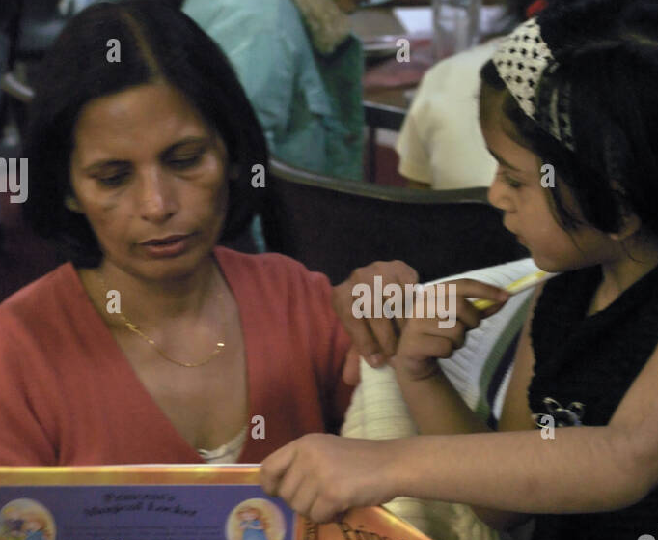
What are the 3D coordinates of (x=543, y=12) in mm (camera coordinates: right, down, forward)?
(188, -225, 1195)

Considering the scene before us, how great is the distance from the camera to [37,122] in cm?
124

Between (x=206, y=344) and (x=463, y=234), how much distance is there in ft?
1.53

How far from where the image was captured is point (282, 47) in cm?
221

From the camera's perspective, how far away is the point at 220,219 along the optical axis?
1291mm

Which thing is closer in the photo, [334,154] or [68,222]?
[68,222]

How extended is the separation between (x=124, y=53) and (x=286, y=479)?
18.5 inches

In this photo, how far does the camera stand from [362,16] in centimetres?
323

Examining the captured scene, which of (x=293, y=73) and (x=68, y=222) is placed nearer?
(x=68, y=222)

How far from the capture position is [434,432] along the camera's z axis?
123 centimetres

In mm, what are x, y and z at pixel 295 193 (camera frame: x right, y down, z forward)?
(-43, -100, 1803)

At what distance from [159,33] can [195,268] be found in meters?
0.22

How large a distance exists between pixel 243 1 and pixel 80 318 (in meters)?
1.07

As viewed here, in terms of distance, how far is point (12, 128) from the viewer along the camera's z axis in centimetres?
434

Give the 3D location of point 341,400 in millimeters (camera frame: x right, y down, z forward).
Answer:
(12, 133, 1384)

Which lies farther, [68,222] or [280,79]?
[280,79]

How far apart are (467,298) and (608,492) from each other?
0.86 feet

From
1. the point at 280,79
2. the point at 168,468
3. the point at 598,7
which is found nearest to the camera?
the point at 168,468

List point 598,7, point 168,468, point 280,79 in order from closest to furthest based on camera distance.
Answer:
1. point 168,468
2. point 598,7
3. point 280,79

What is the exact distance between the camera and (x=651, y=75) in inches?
42.8

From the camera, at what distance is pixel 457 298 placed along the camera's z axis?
120cm

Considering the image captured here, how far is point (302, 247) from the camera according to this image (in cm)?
185

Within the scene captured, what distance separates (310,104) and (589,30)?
47.1 inches
